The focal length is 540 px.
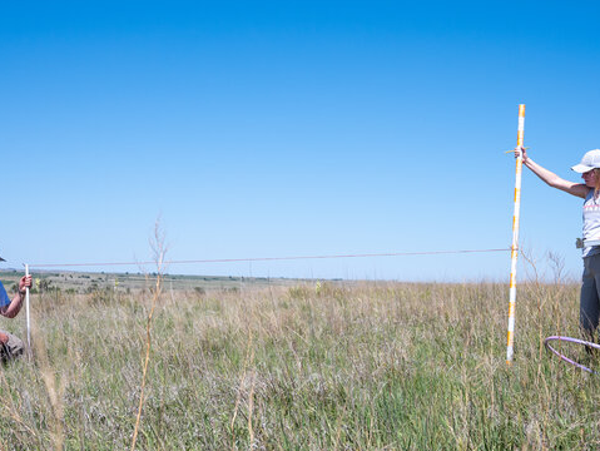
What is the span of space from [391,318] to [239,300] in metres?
4.06

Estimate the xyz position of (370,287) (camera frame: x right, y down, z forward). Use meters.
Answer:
(1.58, 1.38, 12.05)

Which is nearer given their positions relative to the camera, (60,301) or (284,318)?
(284,318)

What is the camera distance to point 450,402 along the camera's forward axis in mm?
3440

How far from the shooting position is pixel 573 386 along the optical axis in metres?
3.69

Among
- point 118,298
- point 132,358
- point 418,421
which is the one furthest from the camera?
point 118,298

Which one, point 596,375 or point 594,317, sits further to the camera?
point 594,317

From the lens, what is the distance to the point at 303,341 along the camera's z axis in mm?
5711

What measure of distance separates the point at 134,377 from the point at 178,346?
1.31 m

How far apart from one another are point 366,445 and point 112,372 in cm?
294

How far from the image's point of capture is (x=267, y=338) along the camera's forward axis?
606 cm

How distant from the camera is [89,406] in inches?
157

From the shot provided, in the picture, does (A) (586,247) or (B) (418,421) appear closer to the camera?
(B) (418,421)

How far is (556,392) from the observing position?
3614mm

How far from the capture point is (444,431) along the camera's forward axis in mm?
2973

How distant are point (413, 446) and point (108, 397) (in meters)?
2.48

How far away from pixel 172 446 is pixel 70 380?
6.40ft

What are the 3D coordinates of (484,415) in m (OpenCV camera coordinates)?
(1.08, 1.11, 3.18)

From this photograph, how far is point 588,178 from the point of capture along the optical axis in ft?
15.2

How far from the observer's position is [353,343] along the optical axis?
542 centimetres

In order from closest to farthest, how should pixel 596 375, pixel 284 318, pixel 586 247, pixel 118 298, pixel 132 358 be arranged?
1. pixel 596 375
2. pixel 586 247
3. pixel 132 358
4. pixel 284 318
5. pixel 118 298

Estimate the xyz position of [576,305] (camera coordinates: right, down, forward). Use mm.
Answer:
(3451, 991, 6650)

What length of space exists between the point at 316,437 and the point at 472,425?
89cm
